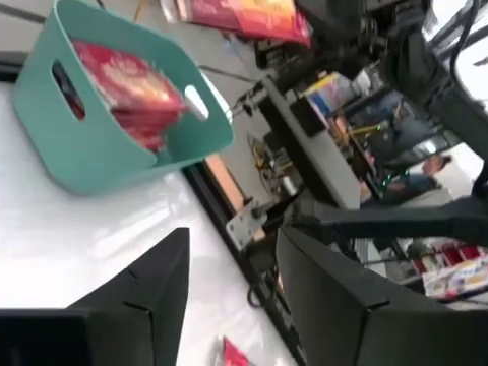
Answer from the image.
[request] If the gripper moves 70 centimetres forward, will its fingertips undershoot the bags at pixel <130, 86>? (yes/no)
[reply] no
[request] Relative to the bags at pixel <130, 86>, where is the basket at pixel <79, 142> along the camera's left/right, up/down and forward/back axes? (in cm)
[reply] 3.1 centimetres to the left, 7.4 centimetres down, 7.3 centimetres back
